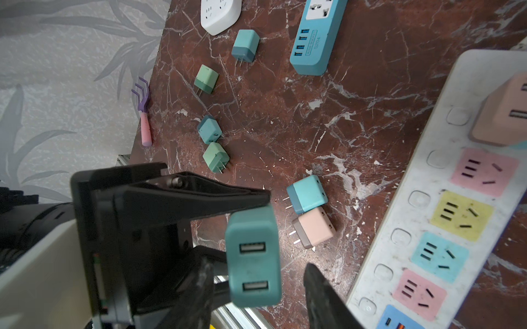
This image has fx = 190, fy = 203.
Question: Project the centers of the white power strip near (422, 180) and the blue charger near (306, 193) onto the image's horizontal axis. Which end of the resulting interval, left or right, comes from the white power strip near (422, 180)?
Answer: Right.

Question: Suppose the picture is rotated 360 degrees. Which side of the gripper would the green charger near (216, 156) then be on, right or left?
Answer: Left.

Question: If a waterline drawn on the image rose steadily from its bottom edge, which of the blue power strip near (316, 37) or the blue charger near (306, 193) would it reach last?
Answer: The blue power strip.

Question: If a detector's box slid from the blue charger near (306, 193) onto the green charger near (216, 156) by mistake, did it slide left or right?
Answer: Left.

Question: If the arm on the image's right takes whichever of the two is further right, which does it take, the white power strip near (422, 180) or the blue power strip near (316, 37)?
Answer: The white power strip.

